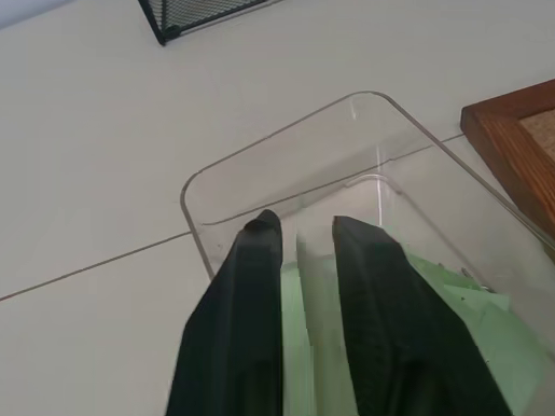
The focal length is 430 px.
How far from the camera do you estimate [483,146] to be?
0.203 metres

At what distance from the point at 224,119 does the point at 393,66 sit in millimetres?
109

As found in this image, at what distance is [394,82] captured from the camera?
0.808ft

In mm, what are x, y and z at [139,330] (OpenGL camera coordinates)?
(-63, -55, -192)

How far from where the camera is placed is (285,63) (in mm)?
286

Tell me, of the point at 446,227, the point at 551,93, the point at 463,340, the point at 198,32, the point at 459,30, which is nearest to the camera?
the point at 463,340

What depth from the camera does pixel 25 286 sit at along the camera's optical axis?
224mm

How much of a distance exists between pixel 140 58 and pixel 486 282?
30.0cm

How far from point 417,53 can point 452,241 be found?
5.21 inches

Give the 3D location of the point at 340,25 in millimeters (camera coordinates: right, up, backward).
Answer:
(44, 130, -296)

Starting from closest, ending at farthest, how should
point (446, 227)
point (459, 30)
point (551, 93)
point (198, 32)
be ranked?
point (446, 227)
point (551, 93)
point (459, 30)
point (198, 32)

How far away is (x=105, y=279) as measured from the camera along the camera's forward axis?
214 millimetres

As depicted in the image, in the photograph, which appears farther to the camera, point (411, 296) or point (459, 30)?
point (459, 30)

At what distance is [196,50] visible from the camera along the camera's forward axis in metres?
0.325

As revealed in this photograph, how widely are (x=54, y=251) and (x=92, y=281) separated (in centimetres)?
3.8

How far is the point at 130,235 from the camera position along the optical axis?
0.742ft

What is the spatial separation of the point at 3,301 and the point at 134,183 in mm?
92

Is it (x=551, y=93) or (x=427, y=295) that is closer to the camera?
(x=427, y=295)

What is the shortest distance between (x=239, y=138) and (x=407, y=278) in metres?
0.191

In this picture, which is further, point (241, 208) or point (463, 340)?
point (241, 208)

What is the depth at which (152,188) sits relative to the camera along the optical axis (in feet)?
0.799

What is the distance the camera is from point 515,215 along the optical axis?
0.595 ft

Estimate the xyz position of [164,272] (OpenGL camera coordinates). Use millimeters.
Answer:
(-56, -31, -207)
